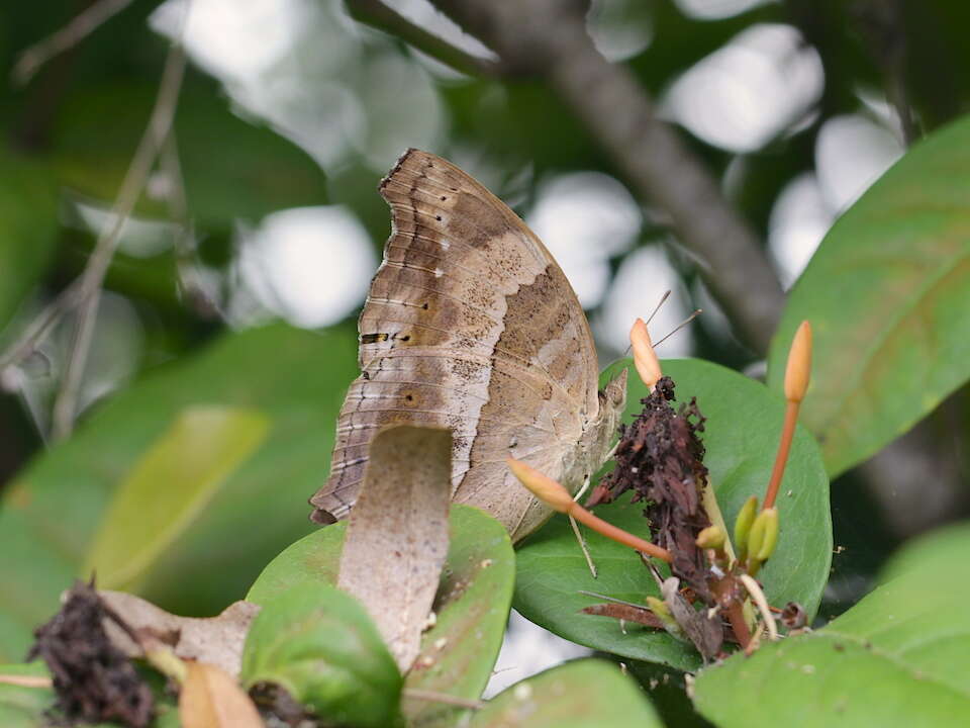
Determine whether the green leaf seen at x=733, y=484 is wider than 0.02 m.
Yes.
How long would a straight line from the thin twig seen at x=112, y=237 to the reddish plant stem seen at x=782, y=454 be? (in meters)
0.120
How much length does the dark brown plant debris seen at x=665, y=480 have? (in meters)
0.020
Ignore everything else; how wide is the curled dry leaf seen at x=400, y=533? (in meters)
0.009
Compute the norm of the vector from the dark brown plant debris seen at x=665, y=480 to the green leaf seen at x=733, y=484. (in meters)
0.017
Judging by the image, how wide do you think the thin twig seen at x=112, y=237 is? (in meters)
0.003
